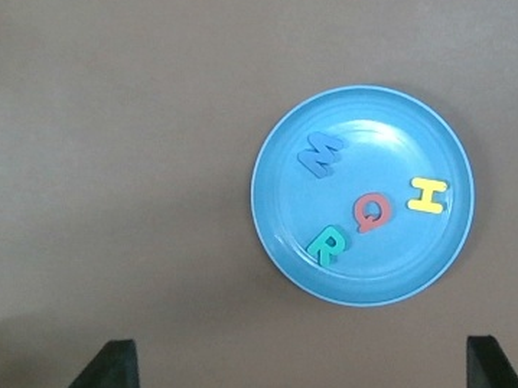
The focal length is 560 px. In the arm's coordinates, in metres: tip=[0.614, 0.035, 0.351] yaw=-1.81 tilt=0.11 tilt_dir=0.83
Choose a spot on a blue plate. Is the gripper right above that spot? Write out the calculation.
Blue plate: at (361, 182)
Where the gripper would land: (364, 183)
Gap right in the picture ≈ -0.002 m
Gap up in the picture ≈ 0.001 m
Picture right, in the arm's axes = (cos(yaw), sin(yaw)) = (cos(-1.81), sin(-1.81)) = (-0.237, -0.972)
Picture up, in the arm's axes = (-sin(yaw), cos(yaw)) = (0.972, -0.237)
Move = gap right * picture right + gap up * picture up = -0.002 * (-0.237, -0.972) + 0.001 * (0.972, -0.237) = (0.001, 0.002) m
Goal = tip + move = (0.614, 0.035) + (0.001, 0.002) = (0.615, 0.037) m
Distance to move = sqrt(0.001^2 + 0.002^2) = 0.002 m
Lined up (within 0.02 m)? 0.002 < 0.02, so yes
